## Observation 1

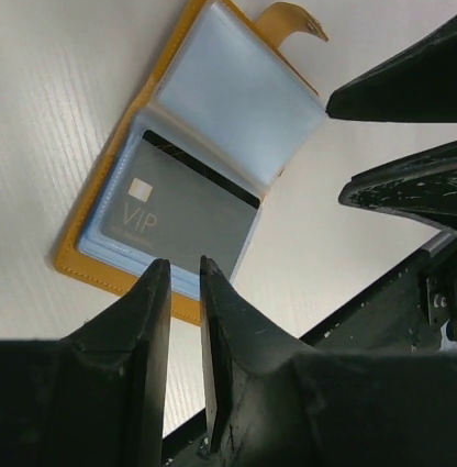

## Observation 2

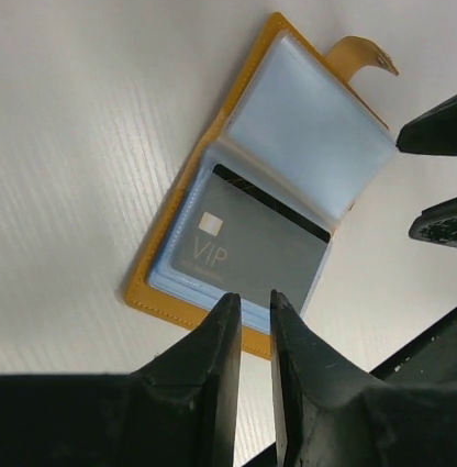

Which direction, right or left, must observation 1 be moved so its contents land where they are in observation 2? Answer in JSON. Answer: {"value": "right"}
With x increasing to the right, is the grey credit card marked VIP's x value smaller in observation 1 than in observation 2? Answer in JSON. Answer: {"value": "yes"}
